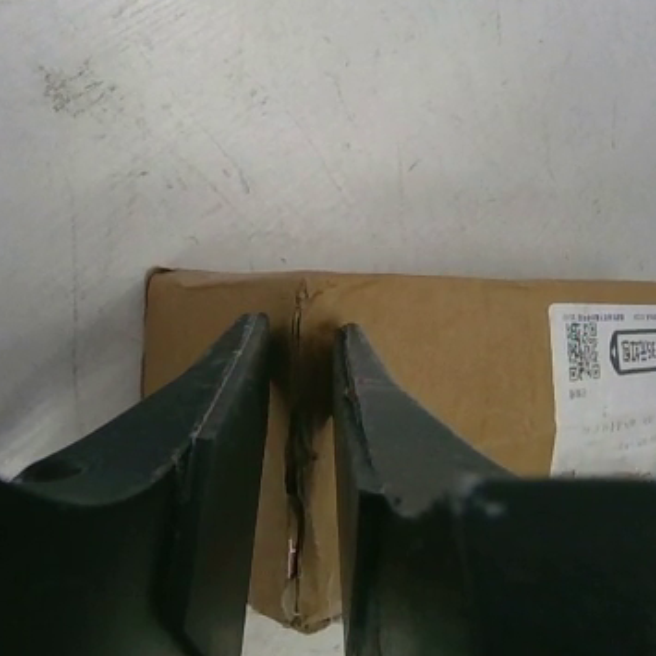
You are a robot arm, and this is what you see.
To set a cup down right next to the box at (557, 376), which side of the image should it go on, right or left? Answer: right
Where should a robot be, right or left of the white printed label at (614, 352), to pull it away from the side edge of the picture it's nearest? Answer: left
